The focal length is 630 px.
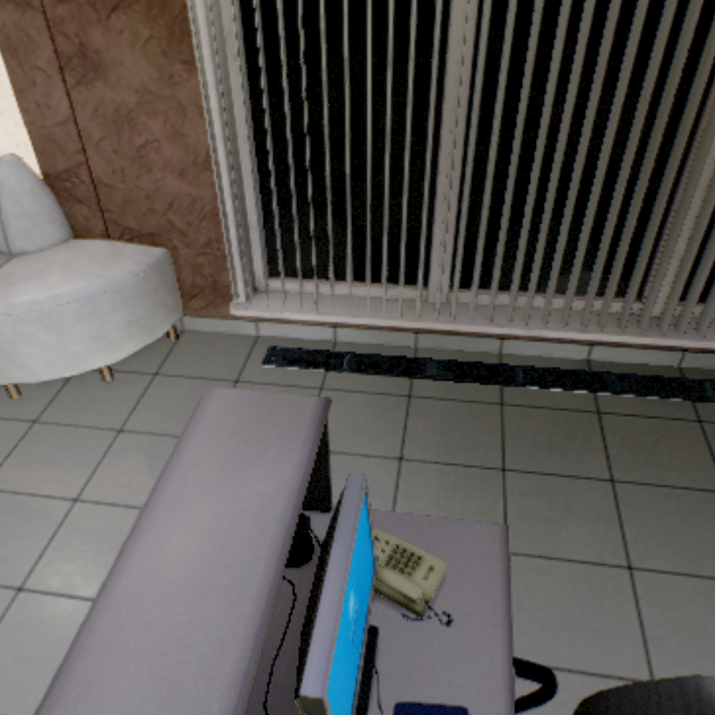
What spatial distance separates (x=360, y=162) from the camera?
3.52 meters

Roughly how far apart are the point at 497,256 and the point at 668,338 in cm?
106

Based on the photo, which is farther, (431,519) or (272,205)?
(272,205)

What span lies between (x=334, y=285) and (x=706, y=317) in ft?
6.68

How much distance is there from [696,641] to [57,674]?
7.48 feet

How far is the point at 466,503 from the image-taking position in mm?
2873

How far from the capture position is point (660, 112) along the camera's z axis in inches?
115

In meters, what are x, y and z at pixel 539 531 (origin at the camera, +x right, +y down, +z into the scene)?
(0.80, 0.78, 2.74)

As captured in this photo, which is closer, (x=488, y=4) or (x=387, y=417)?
(x=488, y=4)

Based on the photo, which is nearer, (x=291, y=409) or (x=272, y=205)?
(x=291, y=409)

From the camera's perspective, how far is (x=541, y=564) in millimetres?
2598

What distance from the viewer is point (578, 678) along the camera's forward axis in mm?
2194

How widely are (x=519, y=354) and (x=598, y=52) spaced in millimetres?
1557

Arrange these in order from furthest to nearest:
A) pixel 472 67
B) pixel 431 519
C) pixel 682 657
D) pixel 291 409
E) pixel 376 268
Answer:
pixel 376 268, pixel 472 67, pixel 682 657, pixel 431 519, pixel 291 409

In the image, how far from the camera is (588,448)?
317cm

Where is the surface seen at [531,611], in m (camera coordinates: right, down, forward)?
(0.68, 1.01, 2.42)

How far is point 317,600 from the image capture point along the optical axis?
46.8 inches

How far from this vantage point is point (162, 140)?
341 cm

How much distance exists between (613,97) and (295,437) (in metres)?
2.58

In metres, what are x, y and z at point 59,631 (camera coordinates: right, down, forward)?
(-1.18, 1.09, 2.33)

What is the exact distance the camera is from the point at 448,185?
3.20 m

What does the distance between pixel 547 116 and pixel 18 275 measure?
275cm

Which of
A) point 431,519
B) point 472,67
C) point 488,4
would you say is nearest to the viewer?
point 431,519
